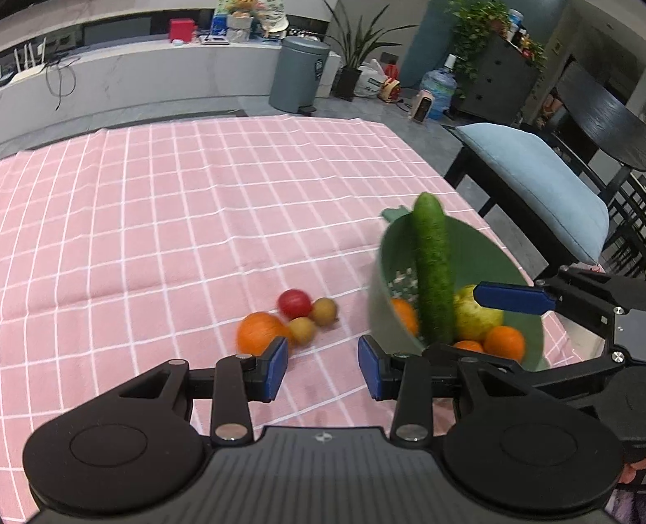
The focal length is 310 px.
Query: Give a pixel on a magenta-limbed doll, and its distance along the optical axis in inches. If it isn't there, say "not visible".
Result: not visible
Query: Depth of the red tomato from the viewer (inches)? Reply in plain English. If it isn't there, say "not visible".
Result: It's 10.5 in away.
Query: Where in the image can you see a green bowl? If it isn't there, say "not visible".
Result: (x=482, y=242)
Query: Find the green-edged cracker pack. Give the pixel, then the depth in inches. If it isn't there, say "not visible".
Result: not visible
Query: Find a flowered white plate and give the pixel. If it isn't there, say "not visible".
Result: not visible
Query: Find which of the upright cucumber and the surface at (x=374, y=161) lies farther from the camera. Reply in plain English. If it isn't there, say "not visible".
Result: The farther one is the surface at (x=374, y=161).
